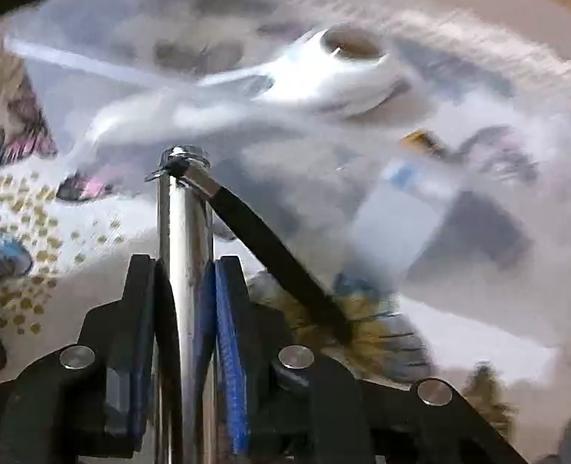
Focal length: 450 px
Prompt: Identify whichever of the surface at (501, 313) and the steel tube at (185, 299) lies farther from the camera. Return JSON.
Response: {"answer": "surface at (501, 313)"}

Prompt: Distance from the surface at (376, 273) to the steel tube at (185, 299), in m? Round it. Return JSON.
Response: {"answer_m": 0.09}

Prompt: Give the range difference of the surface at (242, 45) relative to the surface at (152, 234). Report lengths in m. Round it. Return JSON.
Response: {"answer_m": 0.08}

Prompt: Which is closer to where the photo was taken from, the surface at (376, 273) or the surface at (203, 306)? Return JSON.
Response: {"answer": "surface at (203, 306)"}

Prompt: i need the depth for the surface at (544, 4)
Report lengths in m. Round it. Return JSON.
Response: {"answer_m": 0.20}

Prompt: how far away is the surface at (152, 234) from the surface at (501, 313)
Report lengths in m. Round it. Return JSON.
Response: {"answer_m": 0.15}

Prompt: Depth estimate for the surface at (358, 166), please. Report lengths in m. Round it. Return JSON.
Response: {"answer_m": 0.13}

